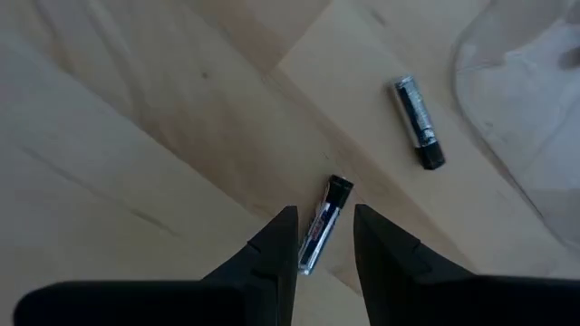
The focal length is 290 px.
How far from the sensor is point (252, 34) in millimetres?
113

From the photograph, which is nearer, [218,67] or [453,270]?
[453,270]

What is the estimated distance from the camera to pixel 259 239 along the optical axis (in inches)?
2.97

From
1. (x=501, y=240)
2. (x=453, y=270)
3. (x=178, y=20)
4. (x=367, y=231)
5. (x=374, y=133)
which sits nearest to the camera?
(x=453, y=270)

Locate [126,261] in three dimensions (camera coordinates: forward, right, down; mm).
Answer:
(113, -64, 37)

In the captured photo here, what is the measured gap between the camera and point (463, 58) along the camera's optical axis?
135mm

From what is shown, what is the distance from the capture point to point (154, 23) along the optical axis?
105mm

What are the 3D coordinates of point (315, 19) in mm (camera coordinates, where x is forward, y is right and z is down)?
(118, 10, -58)

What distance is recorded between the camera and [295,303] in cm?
13.2

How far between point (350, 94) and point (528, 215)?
121 millimetres

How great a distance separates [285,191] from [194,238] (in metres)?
0.041

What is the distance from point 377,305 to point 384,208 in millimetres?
63

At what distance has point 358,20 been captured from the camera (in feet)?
0.399

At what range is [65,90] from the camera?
0.332 ft

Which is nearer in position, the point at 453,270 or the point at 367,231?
the point at 453,270

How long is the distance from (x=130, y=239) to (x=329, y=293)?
0.088 m

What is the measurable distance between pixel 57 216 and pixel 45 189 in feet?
0.034

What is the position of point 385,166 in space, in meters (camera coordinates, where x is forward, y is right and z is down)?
(0.133, 0.043, 0.001)

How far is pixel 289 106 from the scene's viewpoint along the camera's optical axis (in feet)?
0.393

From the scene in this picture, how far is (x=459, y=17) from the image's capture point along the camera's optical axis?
0.434 feet

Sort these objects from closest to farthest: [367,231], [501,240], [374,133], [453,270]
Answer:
[453,270]
[367,231]
[374,133]
[501,240]

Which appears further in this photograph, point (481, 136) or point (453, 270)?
point (481, 136)

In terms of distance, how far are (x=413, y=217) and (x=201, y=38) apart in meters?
0.121
